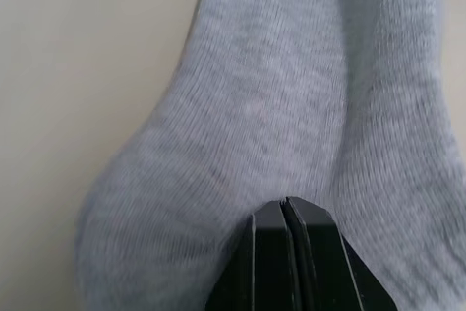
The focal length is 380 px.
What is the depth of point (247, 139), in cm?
10.1
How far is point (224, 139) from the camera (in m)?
0.099
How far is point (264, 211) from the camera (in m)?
0.085
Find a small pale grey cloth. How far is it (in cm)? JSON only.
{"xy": [305, 93], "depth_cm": 10.9}
